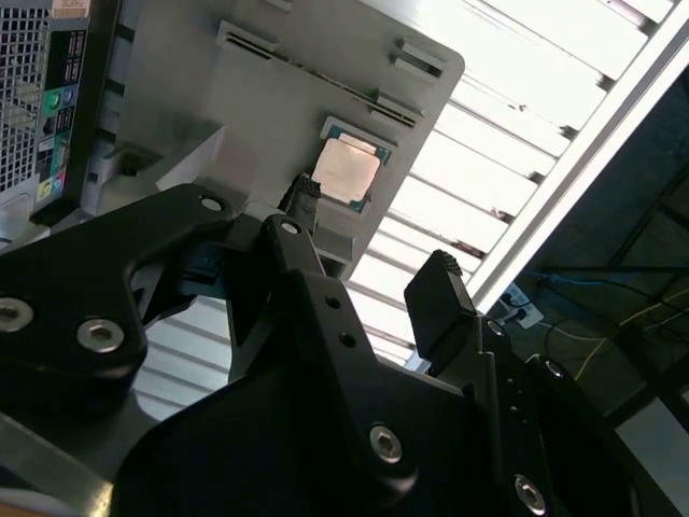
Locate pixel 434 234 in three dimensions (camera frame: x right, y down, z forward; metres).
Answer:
(0.079, -0.018, 0.369)

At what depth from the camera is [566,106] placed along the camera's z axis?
314 millimetres

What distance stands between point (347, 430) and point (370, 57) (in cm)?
28.4

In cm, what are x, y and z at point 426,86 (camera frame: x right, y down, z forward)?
(6.0, -12.0, 30.2)

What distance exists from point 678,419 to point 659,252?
1.527ft

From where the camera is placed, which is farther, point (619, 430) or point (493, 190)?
point (619, 430)

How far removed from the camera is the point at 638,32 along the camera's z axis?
28.9 cm

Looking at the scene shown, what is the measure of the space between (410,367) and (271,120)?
281mm

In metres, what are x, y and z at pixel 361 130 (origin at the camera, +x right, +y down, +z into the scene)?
(0.013, -0.090, 0.308)

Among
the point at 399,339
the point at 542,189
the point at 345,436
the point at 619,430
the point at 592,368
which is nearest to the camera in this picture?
the point at 345,436

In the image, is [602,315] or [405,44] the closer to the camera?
[405,44]

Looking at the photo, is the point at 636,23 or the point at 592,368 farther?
the point at 592,368

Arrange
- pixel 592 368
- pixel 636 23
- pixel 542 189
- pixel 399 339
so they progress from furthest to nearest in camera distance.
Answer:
pixel 592 368
pixel 399 339
pixel 542 189
pixel 636 23

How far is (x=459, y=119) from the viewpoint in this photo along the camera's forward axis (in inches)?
12.57

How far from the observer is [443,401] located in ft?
0.287

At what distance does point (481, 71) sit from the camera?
30.3cm

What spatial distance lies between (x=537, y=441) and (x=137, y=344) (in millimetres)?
74

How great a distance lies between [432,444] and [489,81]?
0.294 meters

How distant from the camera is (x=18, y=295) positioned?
0.063 meters

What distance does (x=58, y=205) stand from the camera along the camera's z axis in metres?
0.329

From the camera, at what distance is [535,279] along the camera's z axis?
51.59 inches

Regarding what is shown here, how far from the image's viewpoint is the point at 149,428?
64 millimetres

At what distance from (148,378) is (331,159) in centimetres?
32.6
